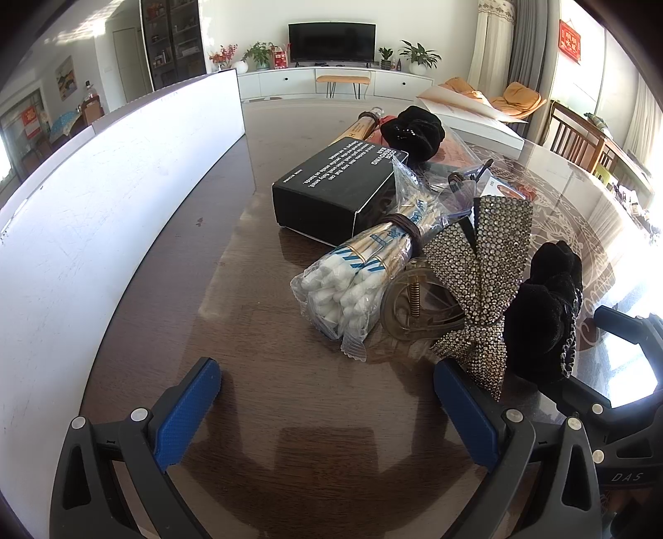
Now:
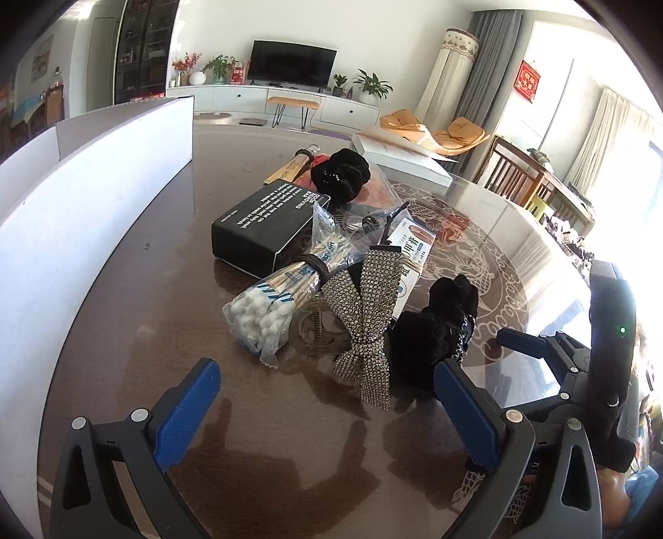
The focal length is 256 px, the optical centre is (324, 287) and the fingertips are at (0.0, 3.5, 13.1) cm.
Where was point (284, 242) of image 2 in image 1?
[364, 201]
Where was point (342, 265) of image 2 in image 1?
[435, 227]
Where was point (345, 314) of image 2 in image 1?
[459, 285]
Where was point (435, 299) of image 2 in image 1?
[537, 271]
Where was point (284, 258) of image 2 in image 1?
[364, 222]
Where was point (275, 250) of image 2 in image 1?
[355, 209]
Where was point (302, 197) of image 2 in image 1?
[376, 153]
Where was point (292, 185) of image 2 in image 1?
[362, 142]
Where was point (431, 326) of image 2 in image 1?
[549, 301]
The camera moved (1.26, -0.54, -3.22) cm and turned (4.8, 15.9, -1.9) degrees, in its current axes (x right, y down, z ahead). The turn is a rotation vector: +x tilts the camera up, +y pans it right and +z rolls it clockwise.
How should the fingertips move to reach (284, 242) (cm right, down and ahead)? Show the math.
In image 1: (364, 201)
Lens distortion: too large to triangulate
Estimated depth ~ 17.2 cm
Right of the camera = (x - centre x) * depth / focal length = (284 - 324) * 17.2 / 256 = -2.7 cm
Down from the camera = (y - centre y) * depth / focal length = (242 - 287) * 17.2 / 256 = -3.0 cm
Offset = (right, down, depth) - fingertips = (-2.7, -3.0, 17.2) - (0.0, 3.5, 13.1) = (-2.7, -6.5, 4.1) cm
Between the fingers? no
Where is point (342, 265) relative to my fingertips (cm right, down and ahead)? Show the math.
In image 1: (435, 227)
Lens distortion: too large to triangulate
Estimated depth ~ 18.5 cm
Right of the camera = (x - centre x) * depth / focal length = (342 - 324) * 18.5 / 256 = 1.3 cm
Down from the camera = (y - centre y) * depth / focal length = (265 - 287) * 18.5 / 256 = -1.6 cm
Offset = (right, down, depth) - fingertips = (1.3, -1.6, 18.5) - (0.0, 3.5, 13.1) = (1.3, -5.1, 5.4) cm
Between the fingers? no
